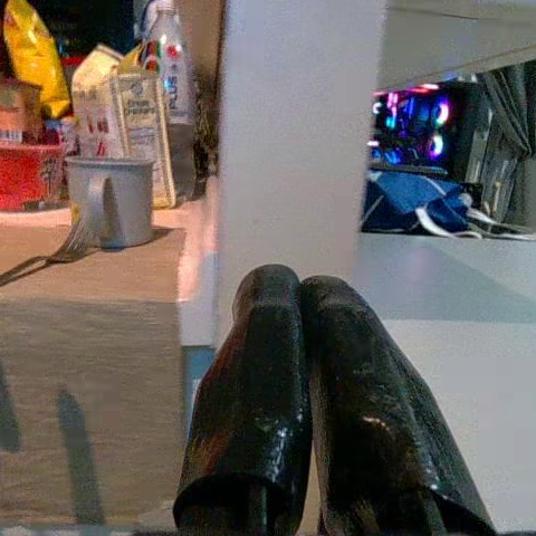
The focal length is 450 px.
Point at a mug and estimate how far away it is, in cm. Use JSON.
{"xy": [111, 189], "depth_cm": 39.8}
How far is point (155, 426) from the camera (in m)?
0.33
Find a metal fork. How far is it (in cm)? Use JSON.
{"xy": [74, 248], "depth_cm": 39.6}
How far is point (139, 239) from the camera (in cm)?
42.9
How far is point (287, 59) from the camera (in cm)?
26.3
